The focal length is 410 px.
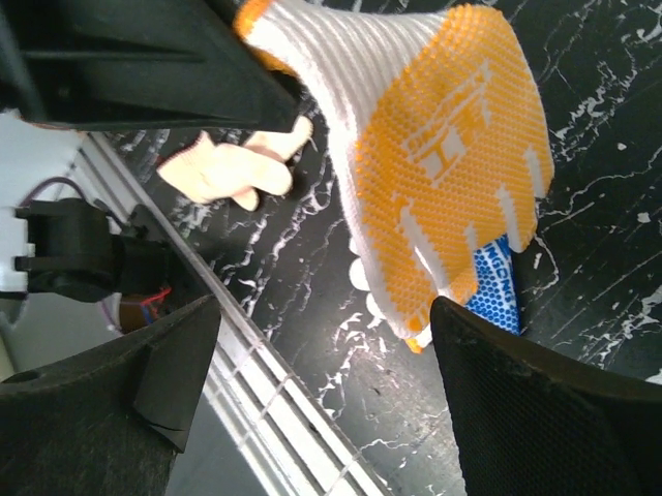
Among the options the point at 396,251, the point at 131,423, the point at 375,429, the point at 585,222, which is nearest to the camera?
the point at 131,423

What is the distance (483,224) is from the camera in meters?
0.19

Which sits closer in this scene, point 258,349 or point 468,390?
point 468,390

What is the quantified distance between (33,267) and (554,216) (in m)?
0.41

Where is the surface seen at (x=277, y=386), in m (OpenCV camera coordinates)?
(-0.050, 0.124, 0.372)

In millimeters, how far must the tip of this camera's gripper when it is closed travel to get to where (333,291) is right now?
207

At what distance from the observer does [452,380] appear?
0.13 metres

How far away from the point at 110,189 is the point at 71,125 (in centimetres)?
50.4

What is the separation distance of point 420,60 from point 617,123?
194 millimetres

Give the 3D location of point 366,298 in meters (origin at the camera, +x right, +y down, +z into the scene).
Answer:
(0.029, 0.037, 0.333)

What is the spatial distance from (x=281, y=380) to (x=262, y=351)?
3.5cm

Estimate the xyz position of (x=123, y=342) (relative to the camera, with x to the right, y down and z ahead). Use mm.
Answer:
(-51, 22, 98)

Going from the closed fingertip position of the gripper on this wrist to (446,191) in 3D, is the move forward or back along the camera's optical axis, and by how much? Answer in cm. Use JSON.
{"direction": "forward", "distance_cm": 2.2}

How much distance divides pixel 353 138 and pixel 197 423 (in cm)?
38.1

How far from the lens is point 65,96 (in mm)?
129

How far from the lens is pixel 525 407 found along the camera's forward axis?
0.08 m

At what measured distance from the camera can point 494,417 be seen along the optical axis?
3.74 inches

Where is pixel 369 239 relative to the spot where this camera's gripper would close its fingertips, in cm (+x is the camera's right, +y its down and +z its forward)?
(1.7, -2.5, 0.4)

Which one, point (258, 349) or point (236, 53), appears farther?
point (258, 349)

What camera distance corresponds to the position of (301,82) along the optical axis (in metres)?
0.14

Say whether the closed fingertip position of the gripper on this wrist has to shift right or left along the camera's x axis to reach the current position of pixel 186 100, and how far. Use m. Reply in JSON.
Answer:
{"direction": "left", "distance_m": 0.046}

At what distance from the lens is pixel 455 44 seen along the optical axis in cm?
15.4

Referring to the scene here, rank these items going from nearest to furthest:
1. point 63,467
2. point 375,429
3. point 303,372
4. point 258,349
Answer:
point 63,467
point 375,429
point 303,372
point 258,349

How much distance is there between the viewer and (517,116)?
0.609 ft

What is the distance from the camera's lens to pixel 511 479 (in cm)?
8.7

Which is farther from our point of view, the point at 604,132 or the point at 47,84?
the point at 604,132

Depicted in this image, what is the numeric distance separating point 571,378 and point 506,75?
14.4cm
